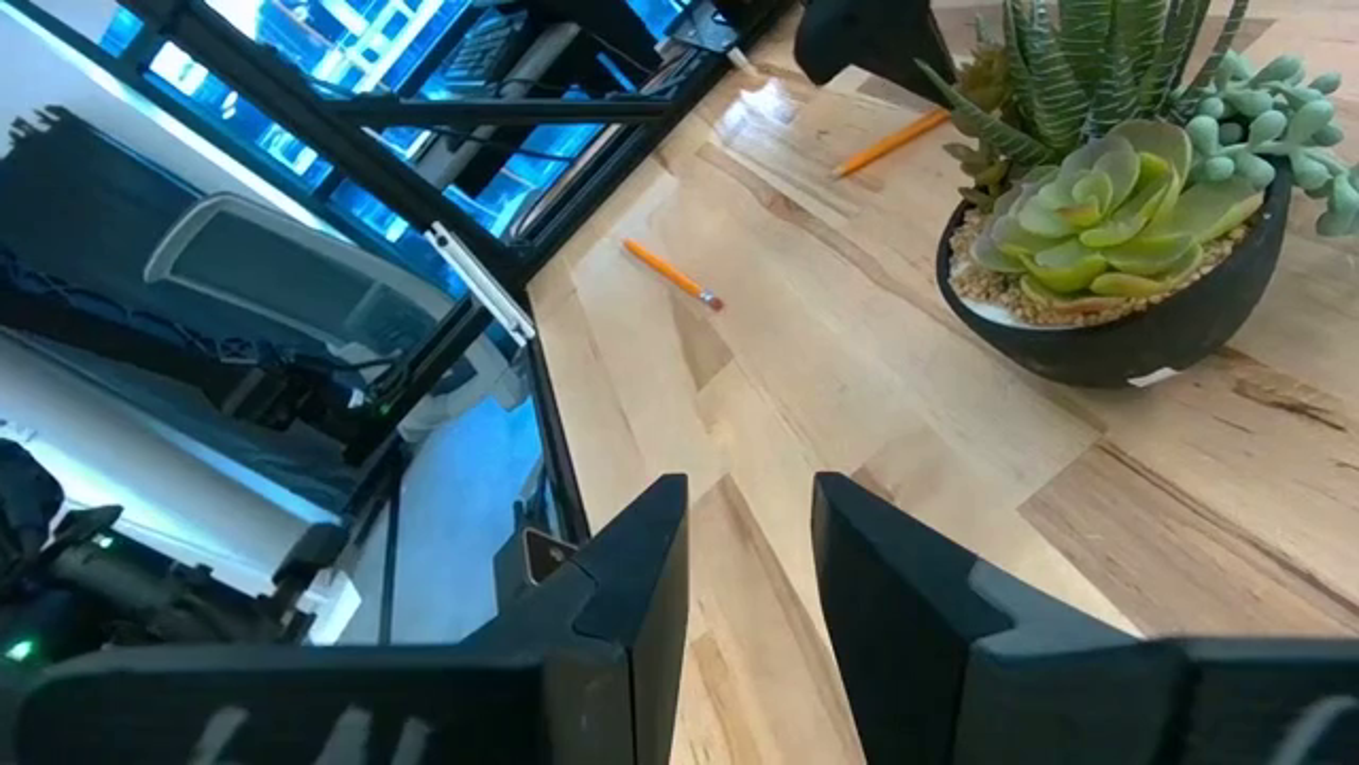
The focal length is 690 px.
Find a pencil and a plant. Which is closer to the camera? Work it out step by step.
Pencil: pixel (640, 251), depth ≈ 57.0 cm
Plant: pixel (1101, 226), depth ≈ 19.6 cm
Compare the depths: 19.6 < 57.0
Closer: plant
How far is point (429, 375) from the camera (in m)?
0.769
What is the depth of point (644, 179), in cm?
66.5
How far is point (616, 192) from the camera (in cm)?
69.6
